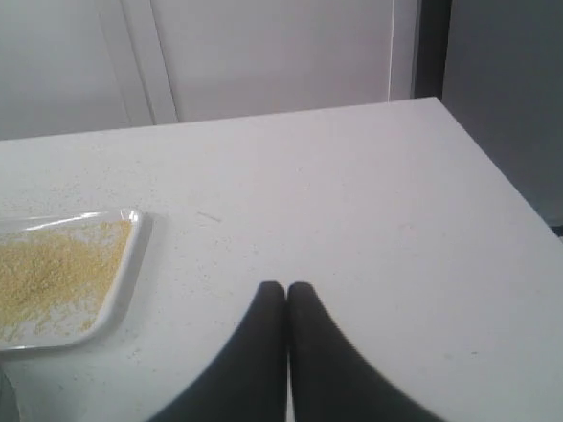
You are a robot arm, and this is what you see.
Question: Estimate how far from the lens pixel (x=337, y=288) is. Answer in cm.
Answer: Close to 43.5 centimeters.

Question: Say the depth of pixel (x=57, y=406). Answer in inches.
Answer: Around 13.9 inches.

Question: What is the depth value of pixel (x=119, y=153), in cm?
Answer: About 67.9 centimeters.

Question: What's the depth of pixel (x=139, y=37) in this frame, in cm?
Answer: Its depth is about 86.7 centimeters.

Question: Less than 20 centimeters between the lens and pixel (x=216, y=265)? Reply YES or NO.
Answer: NO

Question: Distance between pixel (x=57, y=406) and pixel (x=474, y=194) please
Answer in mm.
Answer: Best guess: 455 millimeters.

